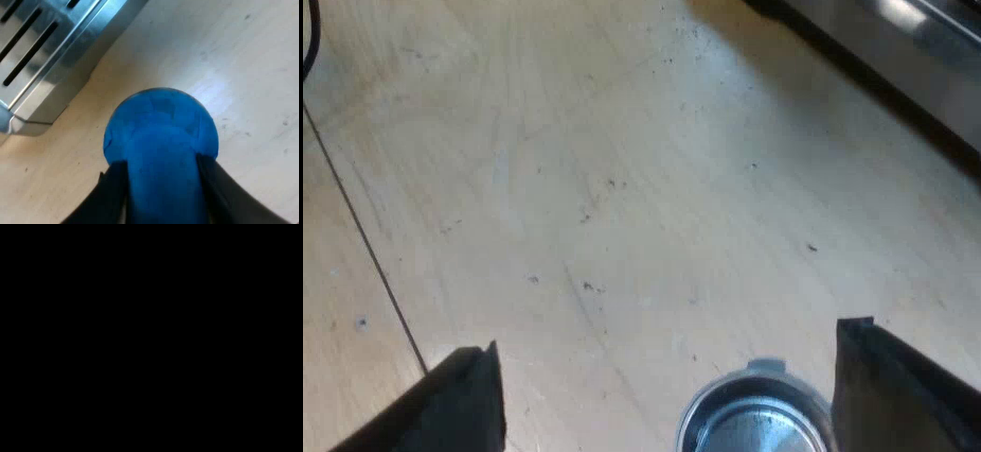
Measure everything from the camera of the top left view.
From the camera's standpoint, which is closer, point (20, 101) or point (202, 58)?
point (20, 101)

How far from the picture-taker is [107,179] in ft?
0.32

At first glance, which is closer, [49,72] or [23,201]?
[49,72]

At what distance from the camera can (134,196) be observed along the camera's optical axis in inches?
3.65

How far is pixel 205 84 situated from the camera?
10.68 inches

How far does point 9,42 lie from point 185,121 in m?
0.17

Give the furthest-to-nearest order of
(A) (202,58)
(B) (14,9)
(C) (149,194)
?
(A) (202,58) → (B) (14,9) → (C) (149,194)

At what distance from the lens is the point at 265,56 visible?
268 mm

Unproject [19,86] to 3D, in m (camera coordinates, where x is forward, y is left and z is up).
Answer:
(0.219, 0.103, 0.025)

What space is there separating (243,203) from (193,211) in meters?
0.01

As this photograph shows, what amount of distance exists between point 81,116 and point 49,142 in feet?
0.13

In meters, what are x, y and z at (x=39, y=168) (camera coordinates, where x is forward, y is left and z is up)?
(0.280, 0.111, -0.049)

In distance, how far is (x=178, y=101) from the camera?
0.12 m

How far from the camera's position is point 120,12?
22.5 cm

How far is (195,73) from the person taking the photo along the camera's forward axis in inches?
10.65

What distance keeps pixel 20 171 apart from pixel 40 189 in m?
0.03

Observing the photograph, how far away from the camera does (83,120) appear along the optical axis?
276 millimetres

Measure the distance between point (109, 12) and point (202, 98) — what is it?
0.378 ft

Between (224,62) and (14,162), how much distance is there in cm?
22.5

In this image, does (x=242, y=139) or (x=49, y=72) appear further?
(x=242, y=139)

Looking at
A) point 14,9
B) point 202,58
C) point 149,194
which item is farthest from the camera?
point 202,58

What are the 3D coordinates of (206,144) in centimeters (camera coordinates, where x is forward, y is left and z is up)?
(11.8, -2.2, -1.1)

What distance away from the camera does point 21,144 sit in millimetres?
278
